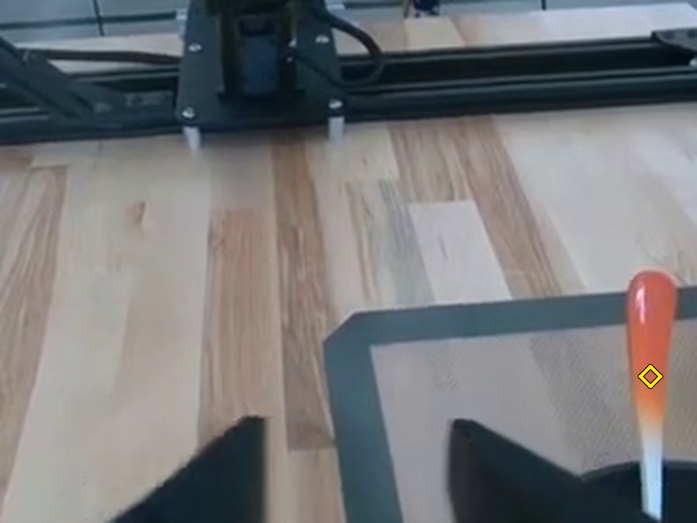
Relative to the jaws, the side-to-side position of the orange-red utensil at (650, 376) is 0.108 m right.
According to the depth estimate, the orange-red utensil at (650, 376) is 0.228 m from the camera.
